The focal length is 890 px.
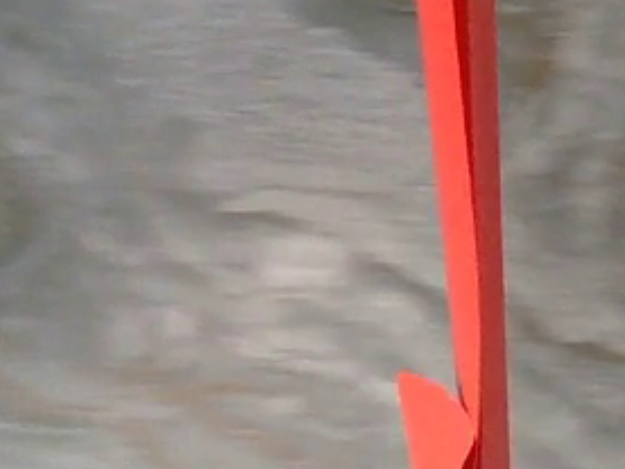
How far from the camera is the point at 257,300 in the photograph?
243mm

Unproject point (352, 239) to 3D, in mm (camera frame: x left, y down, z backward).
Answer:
(-11, 1, -241)

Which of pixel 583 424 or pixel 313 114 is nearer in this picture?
pixel 583 424

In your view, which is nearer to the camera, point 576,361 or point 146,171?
point 576,361

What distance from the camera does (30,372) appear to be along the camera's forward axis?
0.822 feet

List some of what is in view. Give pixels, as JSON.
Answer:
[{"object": "folded red paper", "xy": [469, 112]}]

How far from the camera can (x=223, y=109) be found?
0.252 metres

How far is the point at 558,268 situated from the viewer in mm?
231

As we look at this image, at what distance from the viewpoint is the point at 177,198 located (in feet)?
0.822

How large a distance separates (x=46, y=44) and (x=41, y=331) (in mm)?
80

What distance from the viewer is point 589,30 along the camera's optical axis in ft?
0.781

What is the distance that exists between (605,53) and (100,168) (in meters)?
0.143

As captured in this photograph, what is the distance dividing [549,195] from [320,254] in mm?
64

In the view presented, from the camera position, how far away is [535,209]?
234 mm

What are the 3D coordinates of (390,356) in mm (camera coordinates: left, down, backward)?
(-21, 32, -236)

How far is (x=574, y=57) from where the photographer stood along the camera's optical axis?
0.238m

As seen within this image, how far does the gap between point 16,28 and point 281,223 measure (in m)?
0.095
